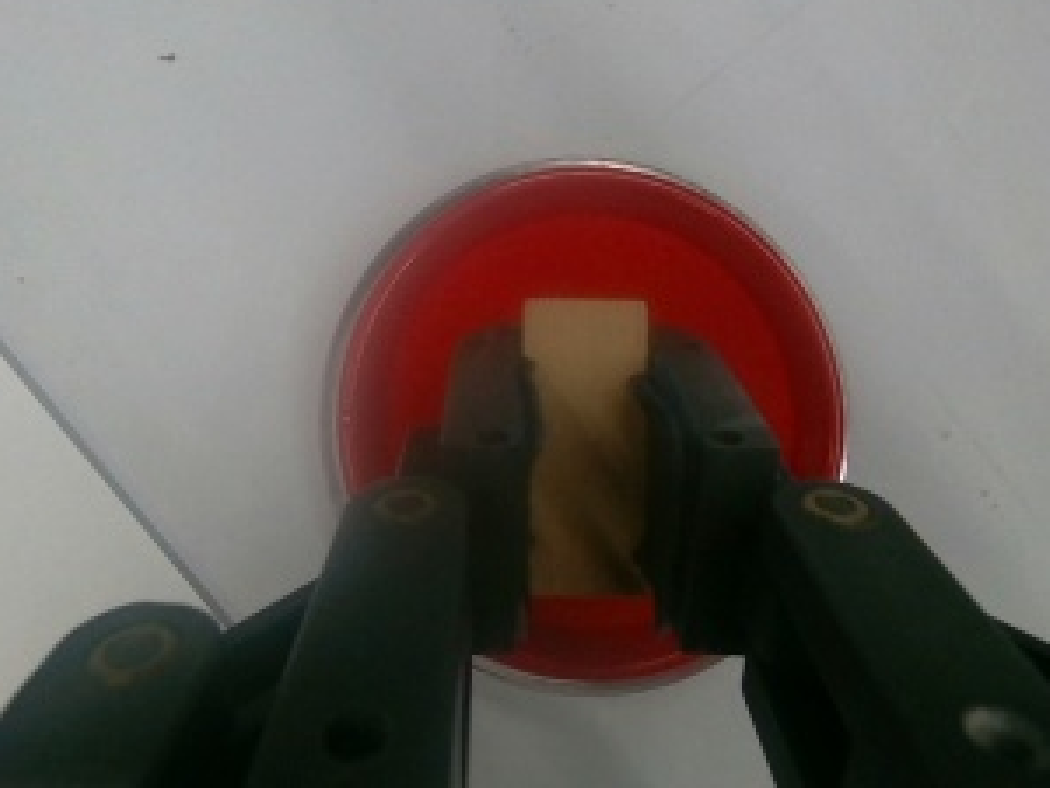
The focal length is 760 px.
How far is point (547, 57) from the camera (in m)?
0.13
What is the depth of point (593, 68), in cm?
13.4
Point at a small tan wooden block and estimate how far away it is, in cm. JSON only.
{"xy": [582, 334], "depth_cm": 9.2}
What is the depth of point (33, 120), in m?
0.12
